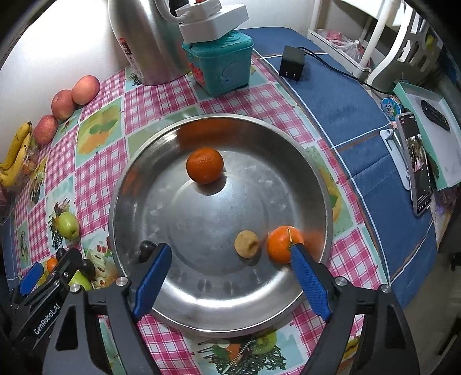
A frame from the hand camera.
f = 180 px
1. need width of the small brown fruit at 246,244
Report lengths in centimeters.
The small brown fruit at 246,244: about 2.5 centimeters.
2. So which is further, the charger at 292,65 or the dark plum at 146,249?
The charger.
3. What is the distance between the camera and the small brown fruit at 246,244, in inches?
The camera is 6.4 inches from the small brown fruit at 246,244.
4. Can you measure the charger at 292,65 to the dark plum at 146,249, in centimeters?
Best guess: 33.2 centimeters.
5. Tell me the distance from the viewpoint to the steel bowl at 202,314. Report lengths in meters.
I'd estimate 0.154 meters.
